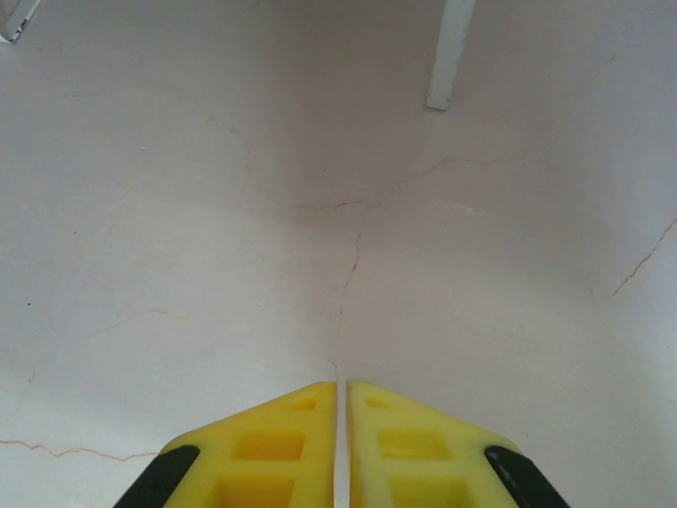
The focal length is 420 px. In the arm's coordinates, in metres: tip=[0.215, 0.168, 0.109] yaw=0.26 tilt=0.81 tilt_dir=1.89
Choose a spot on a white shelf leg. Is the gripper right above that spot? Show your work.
White shelf leg: at (442, 58)
Where the gripper would land: (354, 402)
Offset right in the picture ≈ 0.043 m
Offset up in the picture ≈ 0.152 m
Picture right, in the arm's axes = (cos(yaw), sin(yaw)) = (cos(0.26), sin(0.26)) = (0.966, 0.257)
Picture up, in the arm's axes = (-sin(yaw), cos(yaw)) = (-0.257, 0.966)
Move = offset right × picture right + offset up × picture up = 0.043 × (0.966, 0.257) + 0.152 × (-0.257, 0.966) = (0.002, 0.158) m
Goal = tip + move = (0.215, 0.168) + (0.002, 0.158) = (0.217, 0.326) m
Distance to move = √(0.002² + 0.158²) = 0.158 m
Lined up (within 0.02 m)? 0.158 ≥ 0.02, so no
